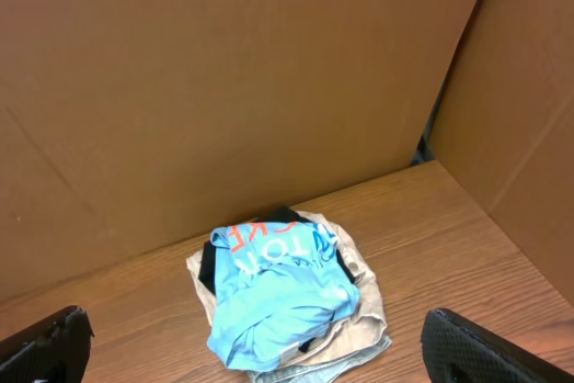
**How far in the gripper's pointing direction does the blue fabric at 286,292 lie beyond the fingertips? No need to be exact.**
Approx. 0.32 m.

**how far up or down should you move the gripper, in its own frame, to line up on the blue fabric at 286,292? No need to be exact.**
Down: 0.25 m.

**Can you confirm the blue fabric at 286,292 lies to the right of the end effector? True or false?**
True.

